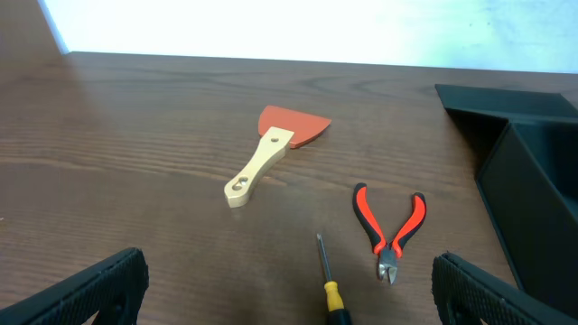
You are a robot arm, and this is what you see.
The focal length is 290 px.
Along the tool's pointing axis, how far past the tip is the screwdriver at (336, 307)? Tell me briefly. Approx. 7.6 cm.
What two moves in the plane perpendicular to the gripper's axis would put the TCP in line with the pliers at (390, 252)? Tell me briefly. It's 8.7 cm right and 10.8 cm down.
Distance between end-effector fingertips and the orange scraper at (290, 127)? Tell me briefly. The orange scraper at (290, 127) is 30.2 cm away.
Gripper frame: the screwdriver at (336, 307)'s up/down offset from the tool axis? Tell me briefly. Should be 11.8 cm down.
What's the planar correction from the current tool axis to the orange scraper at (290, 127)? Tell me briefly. It's 0.1 cm left and 5.6 cm down.
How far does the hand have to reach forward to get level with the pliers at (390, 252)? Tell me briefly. The pliers at (390, 252): 12.3 cm.
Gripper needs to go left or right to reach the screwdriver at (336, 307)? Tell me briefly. That's right.
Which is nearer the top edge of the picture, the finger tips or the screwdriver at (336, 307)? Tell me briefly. The finger tips are closer to the top edge than the screwdriver at (336, 307).
